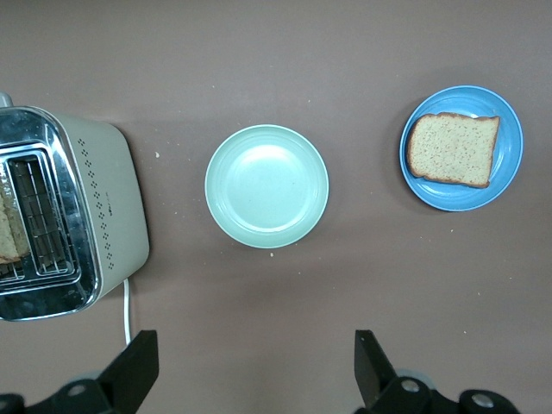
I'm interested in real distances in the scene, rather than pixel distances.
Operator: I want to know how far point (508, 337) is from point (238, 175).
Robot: about 22.4 in
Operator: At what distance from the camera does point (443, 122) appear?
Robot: about 20.7 in
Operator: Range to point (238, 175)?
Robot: about 21.6 in
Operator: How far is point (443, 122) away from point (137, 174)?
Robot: about 19.8 in
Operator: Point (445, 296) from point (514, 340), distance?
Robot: about 6.3 in
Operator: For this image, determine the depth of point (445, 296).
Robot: about 23.3 in
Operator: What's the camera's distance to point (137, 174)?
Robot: about 21.8 in
